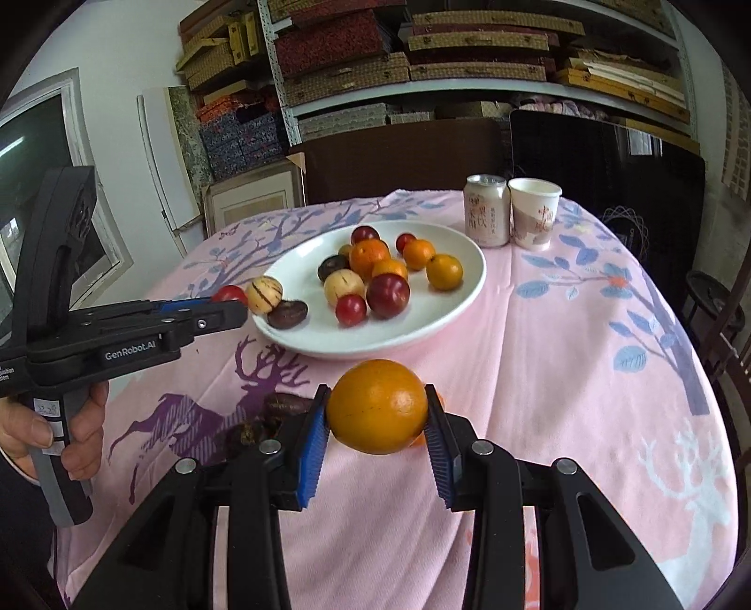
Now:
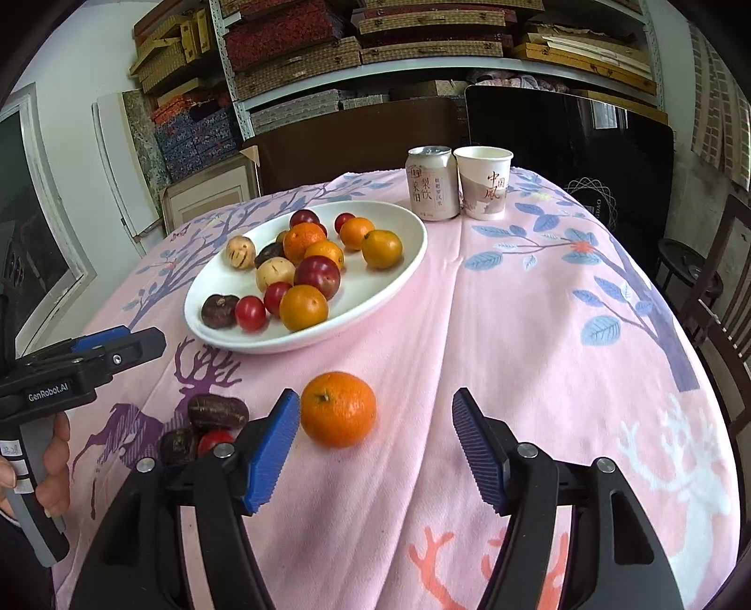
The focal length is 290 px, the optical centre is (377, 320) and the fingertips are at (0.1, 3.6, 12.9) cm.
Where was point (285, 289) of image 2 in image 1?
[357, 301]
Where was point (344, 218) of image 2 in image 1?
[405, 238]
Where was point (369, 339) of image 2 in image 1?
[434, 352]
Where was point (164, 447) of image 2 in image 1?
[231, 439]
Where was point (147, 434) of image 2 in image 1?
[203, 426]
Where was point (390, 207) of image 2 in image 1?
[449, 232]
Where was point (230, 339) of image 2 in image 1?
[297, 342]
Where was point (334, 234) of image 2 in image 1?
[394, 252]
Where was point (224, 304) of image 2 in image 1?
[290, 307]
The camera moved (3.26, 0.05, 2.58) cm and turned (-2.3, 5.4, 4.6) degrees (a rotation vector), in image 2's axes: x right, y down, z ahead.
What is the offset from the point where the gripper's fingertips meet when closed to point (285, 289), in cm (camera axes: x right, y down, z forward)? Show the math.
Match in image 1: (357, 301)
Lens distortion: too large to triangulate
Depth by eye ≈ 23.5 cm
Right of the camera ≈ -7.8 cm
Down from the camera ≈ -2.6 cm
From the fingertips = (right, down, depth) − fingertips = (-7.8, -2.6, 23.5) − (0.1, 3.6, 12.9) = (-7.9, -6.2, 10.6) cm
Between the fingers? no
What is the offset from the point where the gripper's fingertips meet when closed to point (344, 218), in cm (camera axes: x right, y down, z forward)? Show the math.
Match in image 1: (405, 238)
Lens distortion: too large to triangulate
Depth by eye ≈ 32.5 cm
Right of the camera ≈ -4.0 cm
Down from the camera ≈ -12.0 cm
From the fingertips = (right, down, depth) − fingertips = (-4.0, -12.0, 32.5) − (0.1, 3.6, 12.9) = (-4.1, -15.6, 19.6) cm
Between the fingers? no
